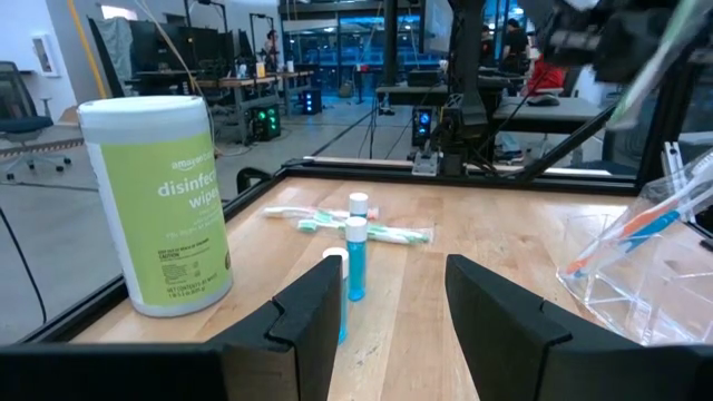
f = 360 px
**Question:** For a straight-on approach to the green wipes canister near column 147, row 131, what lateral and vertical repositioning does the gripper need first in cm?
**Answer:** Translate 19.5 cm to the left and 0.8 cm up.

